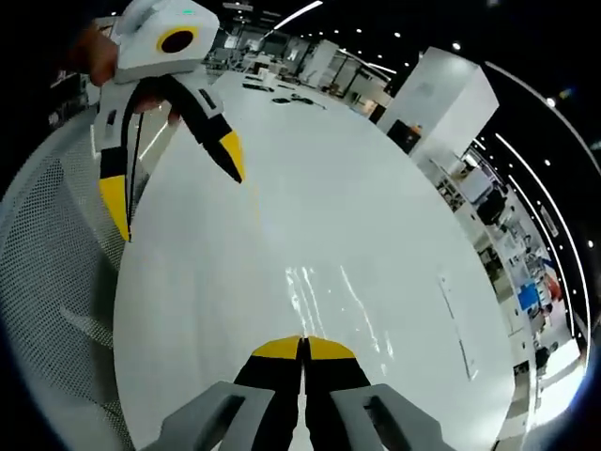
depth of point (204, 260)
210 mm.

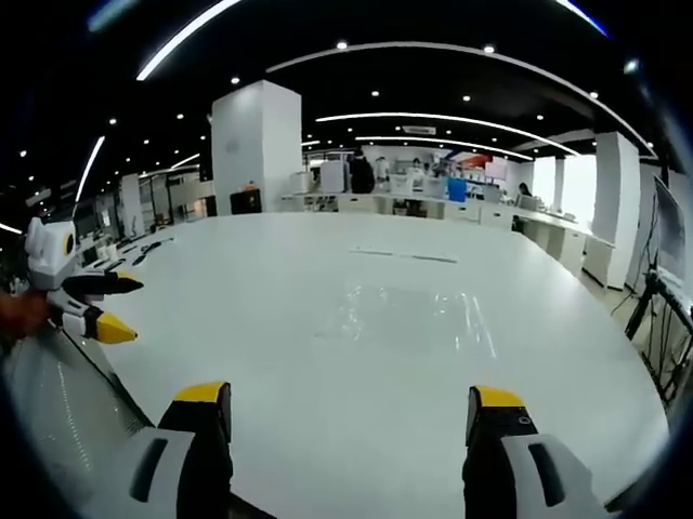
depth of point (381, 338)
302 mm.

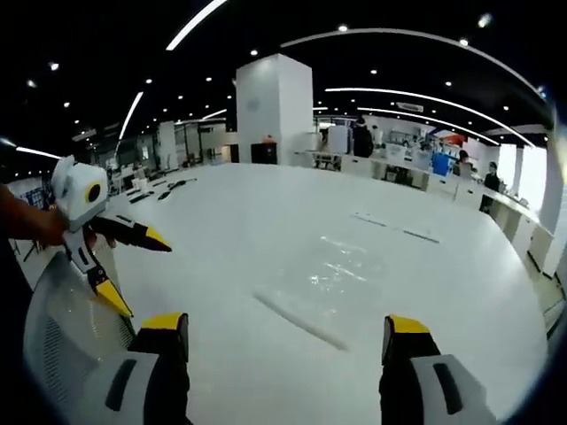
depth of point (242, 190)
812 mm.

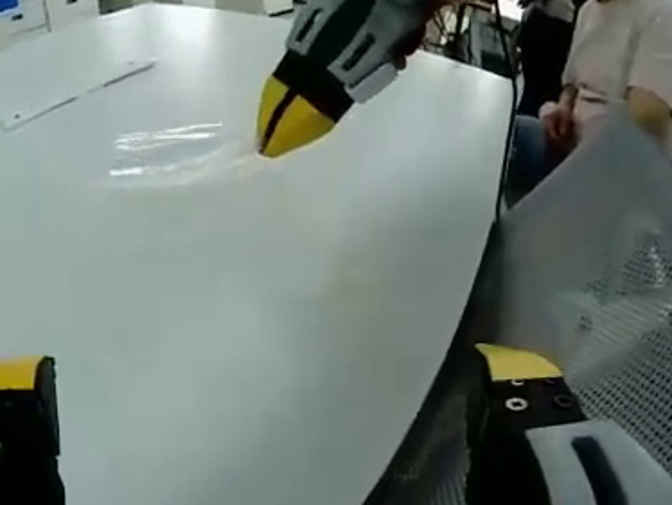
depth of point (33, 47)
666 mm.

